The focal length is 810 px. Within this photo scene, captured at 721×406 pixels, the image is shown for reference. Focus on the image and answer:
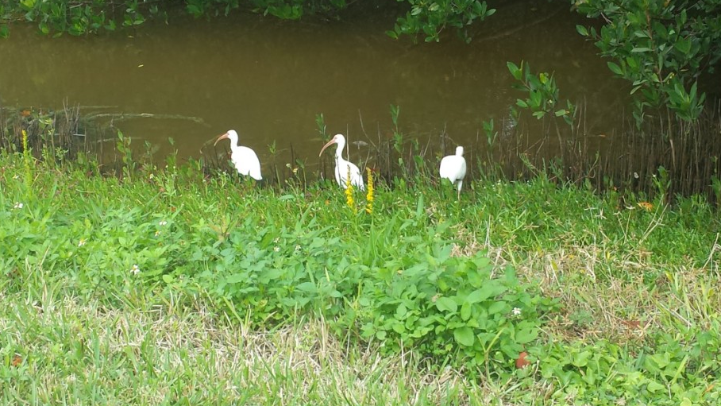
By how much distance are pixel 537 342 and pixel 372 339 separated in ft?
2.17

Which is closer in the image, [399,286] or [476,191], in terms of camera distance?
[399,286]

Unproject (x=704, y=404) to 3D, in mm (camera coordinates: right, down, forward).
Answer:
(1213, 711, 2867)

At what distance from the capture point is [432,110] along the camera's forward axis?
849 cm

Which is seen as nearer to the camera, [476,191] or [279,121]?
[476,191]

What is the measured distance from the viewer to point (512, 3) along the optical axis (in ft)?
34.7

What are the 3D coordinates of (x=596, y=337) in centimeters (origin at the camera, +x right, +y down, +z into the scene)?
(97, 55, 334)

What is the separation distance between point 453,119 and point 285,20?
3.91 m

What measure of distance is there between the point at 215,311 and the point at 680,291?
2057mm

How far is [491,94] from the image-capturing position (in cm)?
875

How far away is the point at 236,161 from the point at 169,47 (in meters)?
5.29

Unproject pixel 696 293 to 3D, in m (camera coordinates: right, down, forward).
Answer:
(1.45, 0.39, 3.52)

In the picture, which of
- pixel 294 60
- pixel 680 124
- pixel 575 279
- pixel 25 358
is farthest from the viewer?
pixel 294 60

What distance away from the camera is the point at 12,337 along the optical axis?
3.30m

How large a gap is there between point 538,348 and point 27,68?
9.44m

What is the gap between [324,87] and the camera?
9250 mm

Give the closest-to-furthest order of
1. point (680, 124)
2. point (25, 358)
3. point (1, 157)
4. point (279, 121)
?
1. point (25, 358)
2. point (680, 124)
3. point (1, 157)
4. point (279, 121)

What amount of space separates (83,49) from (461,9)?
627cm

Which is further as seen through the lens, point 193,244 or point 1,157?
point 1,157

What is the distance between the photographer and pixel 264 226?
4.56m

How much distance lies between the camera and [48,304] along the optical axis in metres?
3.54

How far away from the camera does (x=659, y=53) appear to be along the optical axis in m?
4.73

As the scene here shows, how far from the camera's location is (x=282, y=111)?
8.73 metres
